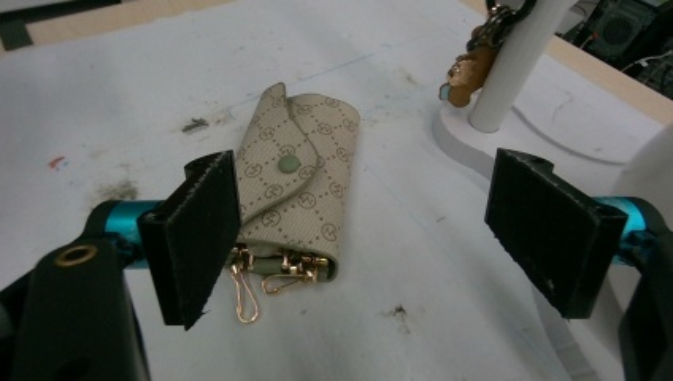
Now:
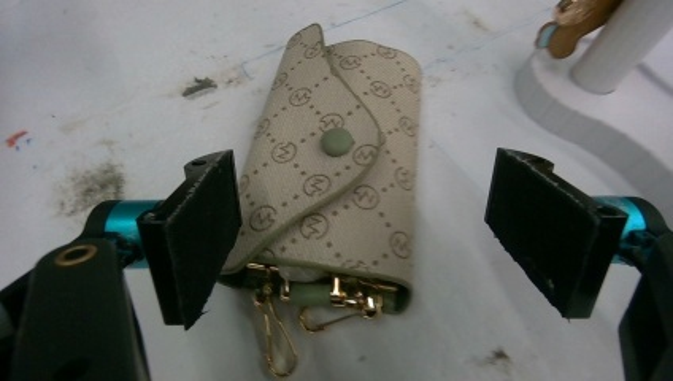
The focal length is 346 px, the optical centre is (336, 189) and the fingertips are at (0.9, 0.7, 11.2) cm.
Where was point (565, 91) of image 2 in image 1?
[462, 130]
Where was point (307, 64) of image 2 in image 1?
[273, 111]
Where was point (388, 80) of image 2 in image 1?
[330, 122]
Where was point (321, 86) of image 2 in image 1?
[281, 126]
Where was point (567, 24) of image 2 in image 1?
[457, 85]
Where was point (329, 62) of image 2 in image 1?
[288, 110]
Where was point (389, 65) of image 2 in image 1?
[333, 112]
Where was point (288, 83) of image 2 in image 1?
[259, 123]
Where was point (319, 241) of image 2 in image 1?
[273, 227]
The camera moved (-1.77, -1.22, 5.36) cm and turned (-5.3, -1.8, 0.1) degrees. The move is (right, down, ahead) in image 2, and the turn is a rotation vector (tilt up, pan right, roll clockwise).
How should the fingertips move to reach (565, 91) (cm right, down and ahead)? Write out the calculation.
Match in image 1: (462, 130)
Lens distortion: small
Without the rotation = (462, 130) rotated by (5.3, 1.8, -0.1) degrees = (477, 95)
Shift in x = 477 − 565 = -88 px
Pixels from centre = 477 − 336 = 141 px
Depth = (focal length × move right − pixels from centre × move ahead) / shift = (346 × (-1.77) − 141 × 5.36) / (-88) = (-612.42 − 755.76) / (-88) = -1368.18 / (-88) = 15.5 cm
Right of the camera ≈ 10.4 cm
Down from the camera ≈ -4.5 cm
From the fingertips = (right, down, depth) − fingertips = (10.4, -4.5, 15.5) − (0.9, 0.7, 11.2) = (9.5, -5.2, 4.3) cm
Between the fingers? no
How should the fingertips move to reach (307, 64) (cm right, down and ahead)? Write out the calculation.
Match in image 1: (273, 111)
Lens distortion: small
Without the rotation = (273, 111) rotated by (5.3, 1.8, -0.1) degrees = (283, 77)
Shift in x = 283 − 307 = -24 px
Pixels from centre = 283 − 336 = -53 px
Depth = (focal length × move right − pixels from centre × move ahead) / shift = (346 × (-1.77) − (-53) × 5.36) / (-24) = (-612.42 − (-284.08)) / (-24) = -328.34 / (-24) = 13.7 cm
Right of the camera = (x − centre x) × depth / focal length = (307 − 336) × 13.7 / 346 = -1.1 cm
Down from the camera = (y − centre y) × depth / focal length = (64 − 189) × 13.7 / 346 = -4.9 cm
From the fingertips = (right, down, depth) − fingertips = (-1.1, -4.9, 13.7) − (0.9, 0.7, 11.2) = (-2.0, -5.6, 2.5) cm
Between the fingers? no
